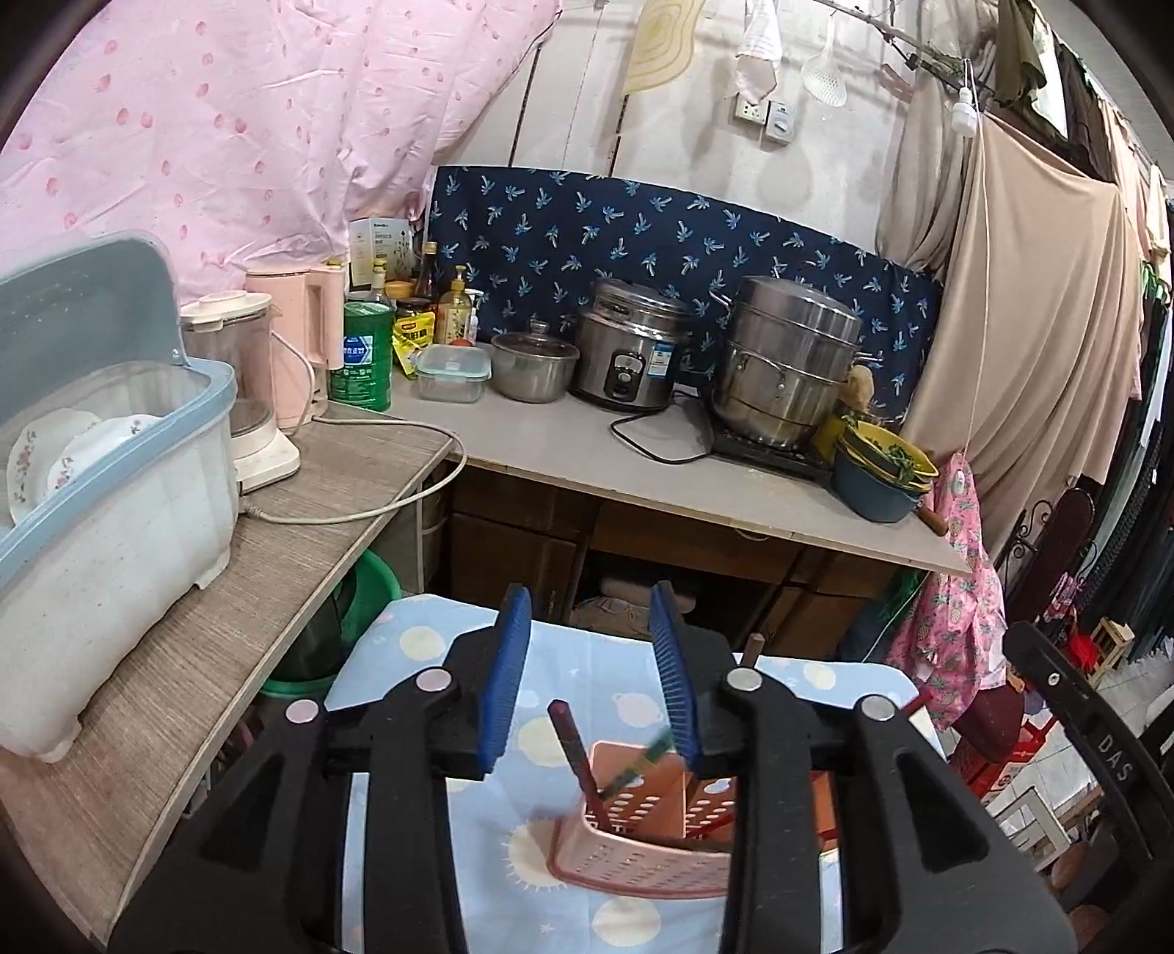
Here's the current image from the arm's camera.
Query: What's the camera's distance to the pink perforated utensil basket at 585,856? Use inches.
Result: Roughly 7.8 in from the viewpoint.
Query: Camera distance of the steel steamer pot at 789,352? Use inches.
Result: It's about 30.3 in away.
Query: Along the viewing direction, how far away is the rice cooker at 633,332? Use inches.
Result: Close to 34.5 in.
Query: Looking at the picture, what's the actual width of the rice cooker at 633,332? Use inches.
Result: It measures about 9.1 in.
